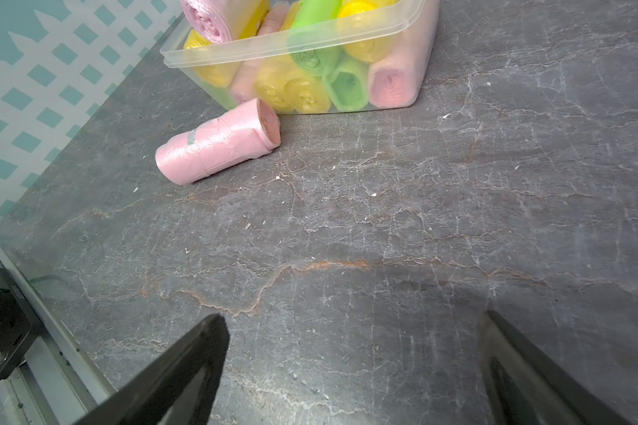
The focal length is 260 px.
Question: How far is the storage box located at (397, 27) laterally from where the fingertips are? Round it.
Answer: It's 3 centimetres right.

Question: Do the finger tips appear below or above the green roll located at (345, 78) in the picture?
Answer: In the picture, the finger tips are below the green roll located at (345, 78).

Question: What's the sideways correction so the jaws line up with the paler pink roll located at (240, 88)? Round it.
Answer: It comes to 13 centimetres left.

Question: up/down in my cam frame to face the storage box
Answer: Move the hand up.

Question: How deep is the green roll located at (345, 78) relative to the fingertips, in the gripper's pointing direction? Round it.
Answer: 19 centimetres.

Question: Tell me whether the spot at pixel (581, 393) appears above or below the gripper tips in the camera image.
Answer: The spot at pixel (581, 393) appears below the gripper tips in the camera image.

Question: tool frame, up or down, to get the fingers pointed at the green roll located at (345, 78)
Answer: It's up in the gripper's frame.

